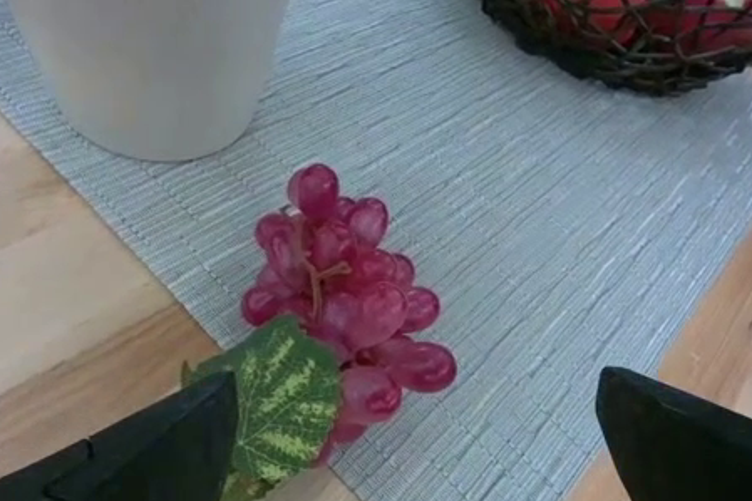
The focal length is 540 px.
- Does the grapes at column 349, row 304 lie closer than 30 millimeters to the tips of the claw? True or false?
= False.
